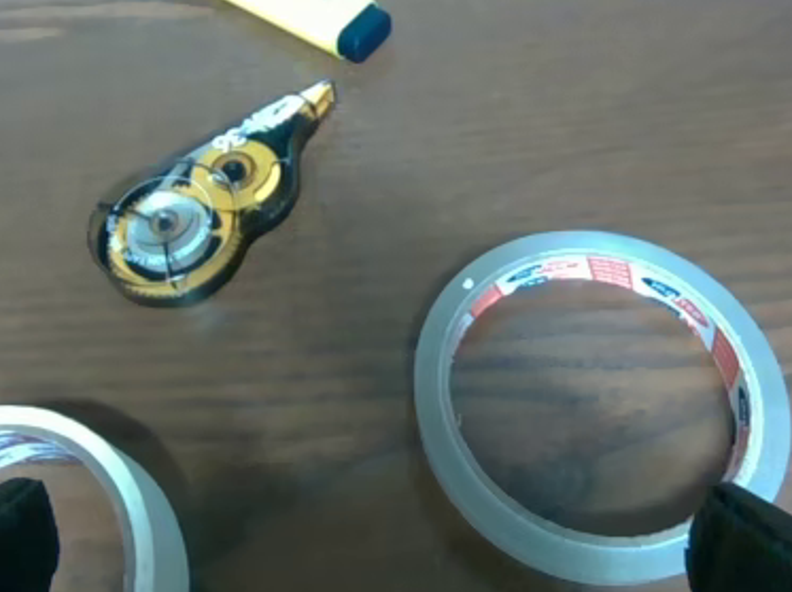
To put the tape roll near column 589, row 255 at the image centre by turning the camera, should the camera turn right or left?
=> right
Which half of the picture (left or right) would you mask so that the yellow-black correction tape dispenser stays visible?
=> right
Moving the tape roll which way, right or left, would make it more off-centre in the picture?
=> right
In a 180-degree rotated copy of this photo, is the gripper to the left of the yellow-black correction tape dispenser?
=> yes
